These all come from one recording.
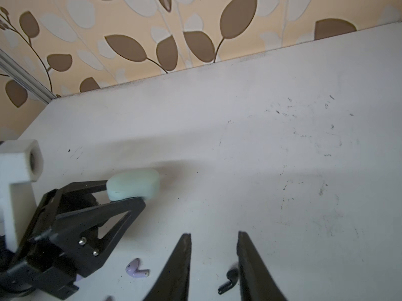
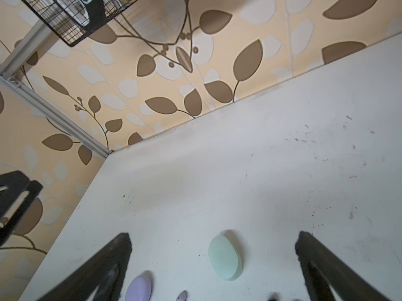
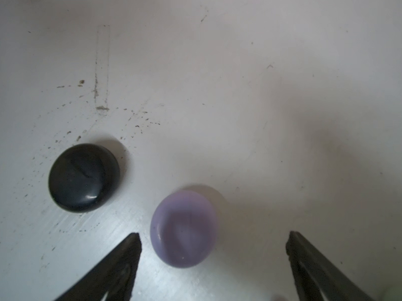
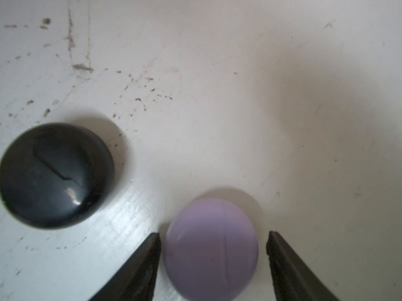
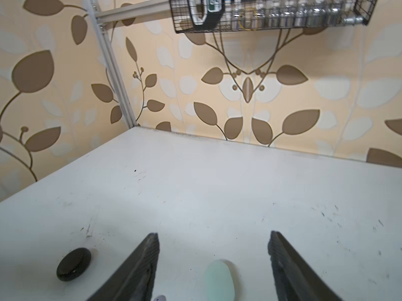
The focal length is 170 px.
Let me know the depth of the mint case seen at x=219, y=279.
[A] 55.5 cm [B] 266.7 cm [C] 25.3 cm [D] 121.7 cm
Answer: C
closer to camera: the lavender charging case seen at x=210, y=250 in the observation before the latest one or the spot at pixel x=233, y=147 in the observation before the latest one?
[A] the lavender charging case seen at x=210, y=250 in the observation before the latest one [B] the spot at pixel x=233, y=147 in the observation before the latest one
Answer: A
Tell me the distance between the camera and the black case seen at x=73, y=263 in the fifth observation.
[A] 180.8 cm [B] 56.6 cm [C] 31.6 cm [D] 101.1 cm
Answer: C
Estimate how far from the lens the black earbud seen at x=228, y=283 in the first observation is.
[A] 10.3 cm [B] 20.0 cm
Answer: B
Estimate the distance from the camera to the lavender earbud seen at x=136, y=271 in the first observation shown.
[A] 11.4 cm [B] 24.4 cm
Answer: B
